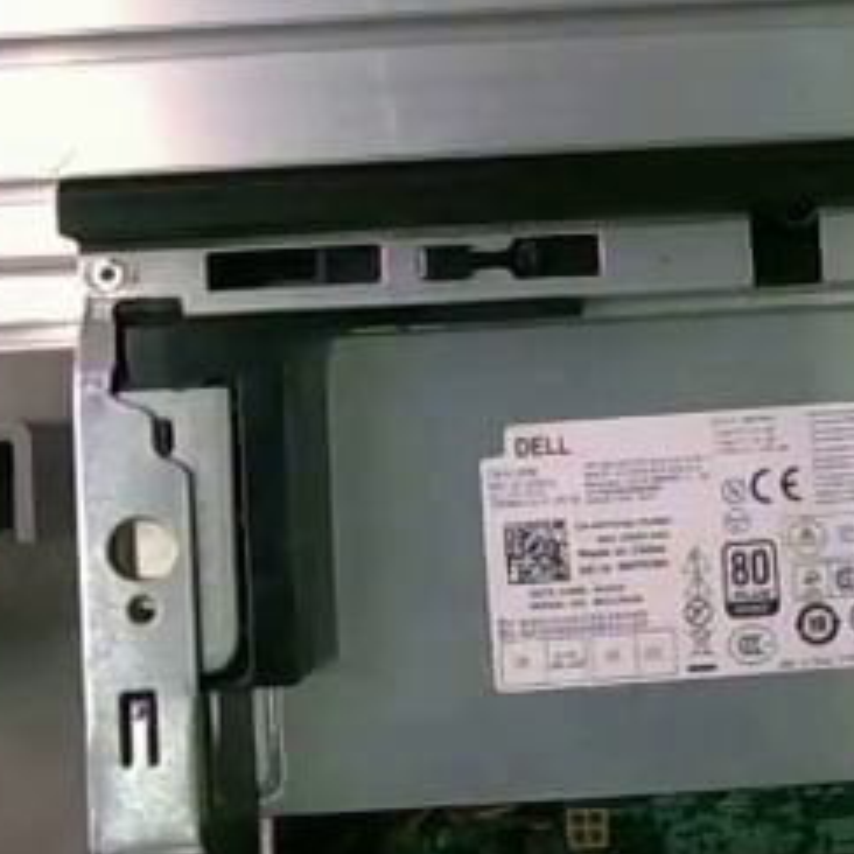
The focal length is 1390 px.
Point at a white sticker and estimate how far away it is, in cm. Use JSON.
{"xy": [670, 575], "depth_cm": 22.2}
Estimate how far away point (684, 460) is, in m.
0.222
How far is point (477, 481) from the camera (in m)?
0.221
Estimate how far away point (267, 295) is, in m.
0.212
